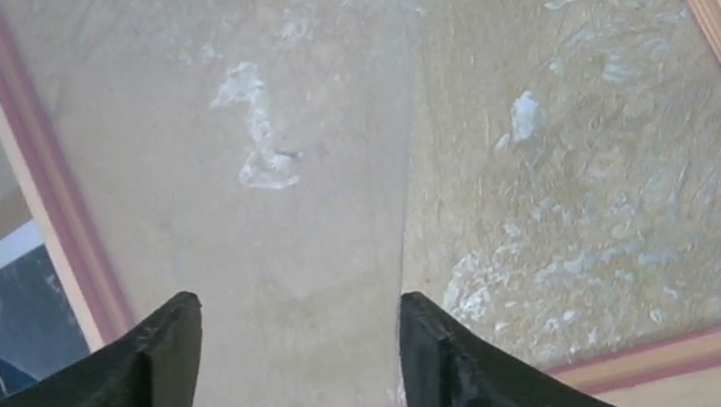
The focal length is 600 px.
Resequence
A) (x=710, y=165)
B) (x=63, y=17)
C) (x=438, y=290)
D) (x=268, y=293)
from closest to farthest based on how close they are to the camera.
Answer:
(x=710, y=165) < (x=438, y=290) < (x=268, y=293) < (x=63, y=17)

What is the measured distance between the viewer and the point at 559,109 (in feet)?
0.67

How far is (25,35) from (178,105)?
130 mm

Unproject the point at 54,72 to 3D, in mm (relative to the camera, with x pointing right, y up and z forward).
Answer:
(-174, 75, 329)

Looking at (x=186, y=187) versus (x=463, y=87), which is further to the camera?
(x=186, y=187)

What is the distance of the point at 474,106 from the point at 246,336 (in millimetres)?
155

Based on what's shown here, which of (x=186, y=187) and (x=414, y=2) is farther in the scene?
(x=186, y=187)

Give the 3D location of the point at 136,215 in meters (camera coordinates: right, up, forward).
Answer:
(-0.121, -0.006, 0.313)

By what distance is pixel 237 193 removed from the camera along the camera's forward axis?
0.905 feet

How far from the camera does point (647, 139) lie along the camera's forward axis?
192mm

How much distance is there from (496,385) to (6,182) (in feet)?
1.26

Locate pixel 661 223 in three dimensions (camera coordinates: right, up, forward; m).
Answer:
(0.092, -0.007, 0.193)

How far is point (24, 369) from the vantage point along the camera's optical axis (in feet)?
1.29

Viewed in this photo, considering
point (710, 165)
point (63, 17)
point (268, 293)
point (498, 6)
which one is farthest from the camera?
point (63, 17)

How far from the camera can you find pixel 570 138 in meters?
0.20

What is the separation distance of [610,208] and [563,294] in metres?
0.03

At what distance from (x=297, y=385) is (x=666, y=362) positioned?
0.504 feet

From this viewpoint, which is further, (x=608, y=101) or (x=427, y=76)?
(x=427, y=76)

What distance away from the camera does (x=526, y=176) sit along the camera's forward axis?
21.1 centimetres

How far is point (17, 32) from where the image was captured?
1.119 feet

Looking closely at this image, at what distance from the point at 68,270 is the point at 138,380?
270mm

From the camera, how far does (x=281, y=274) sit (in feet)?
0.89

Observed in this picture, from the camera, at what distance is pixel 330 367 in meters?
0.27
